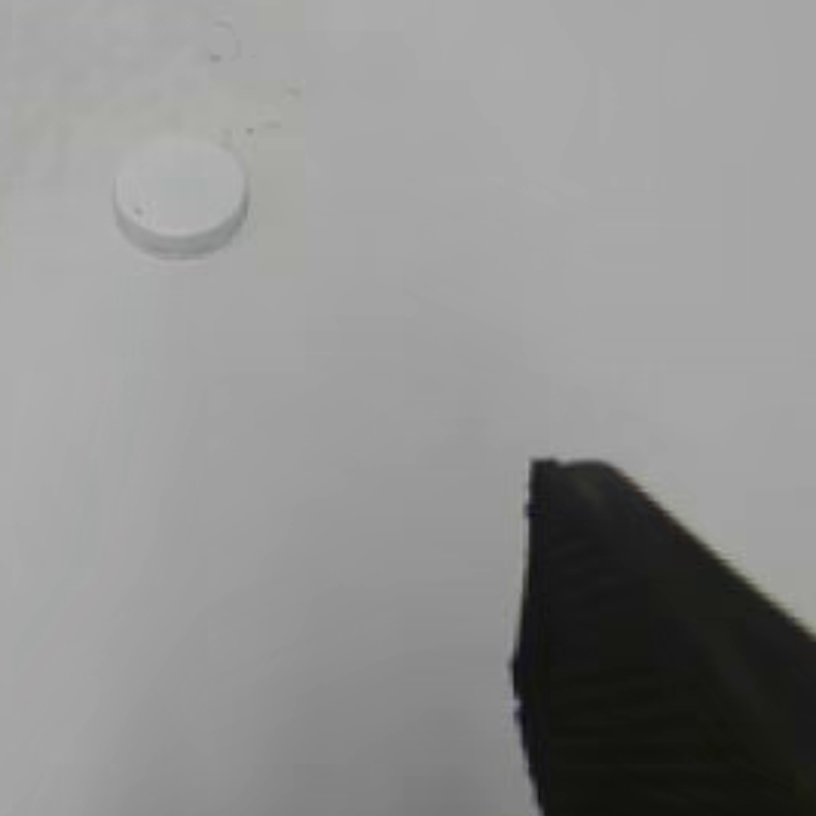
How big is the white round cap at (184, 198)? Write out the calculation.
True span ≈ 3.8 cm
Edge pixels: (117, 198), (246, 198)
Apparent span = 246 − 117 = 129 px
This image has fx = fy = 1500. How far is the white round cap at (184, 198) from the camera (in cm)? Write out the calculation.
Depth = focal length × true span / apparent span = 1500 × 3.8 / 129 = 44.2 cm
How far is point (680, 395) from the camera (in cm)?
40.5
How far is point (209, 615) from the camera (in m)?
0.36
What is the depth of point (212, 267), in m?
0.43
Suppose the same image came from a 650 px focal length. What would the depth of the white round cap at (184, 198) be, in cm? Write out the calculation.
Depth = focal length × true span / apparent span = 650 × 3.8 / 129 = 19.1 cm
